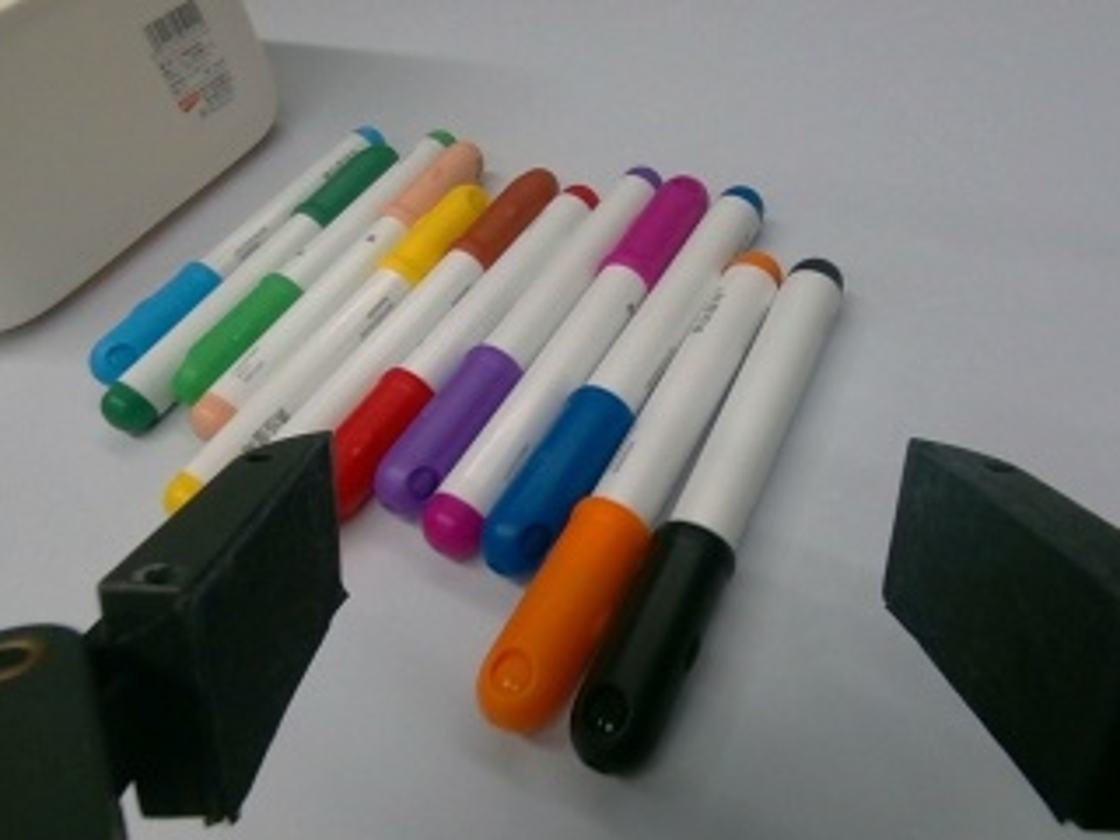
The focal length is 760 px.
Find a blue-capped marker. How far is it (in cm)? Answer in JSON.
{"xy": [561, 470], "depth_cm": 17.0}
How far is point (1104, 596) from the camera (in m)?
0.065
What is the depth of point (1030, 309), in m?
0.192
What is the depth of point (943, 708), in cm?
13.6
